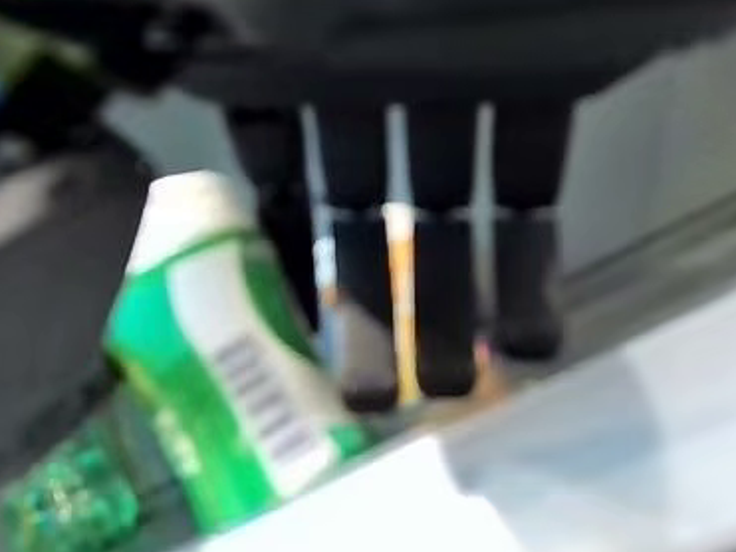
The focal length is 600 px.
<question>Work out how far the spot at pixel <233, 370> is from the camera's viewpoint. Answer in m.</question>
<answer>0.127 m</answer>
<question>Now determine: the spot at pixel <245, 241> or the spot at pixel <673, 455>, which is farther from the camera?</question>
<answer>The spot at pixel <245, 241></answer>
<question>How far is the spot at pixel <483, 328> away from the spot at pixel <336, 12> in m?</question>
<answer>0.089 m</answer>
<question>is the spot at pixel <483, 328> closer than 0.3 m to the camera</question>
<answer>Yes</answer>
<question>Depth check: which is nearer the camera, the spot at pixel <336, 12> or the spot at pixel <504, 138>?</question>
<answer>The spot at pixel <336, 12></answer>
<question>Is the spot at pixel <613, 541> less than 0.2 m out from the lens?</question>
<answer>Yes</answer>
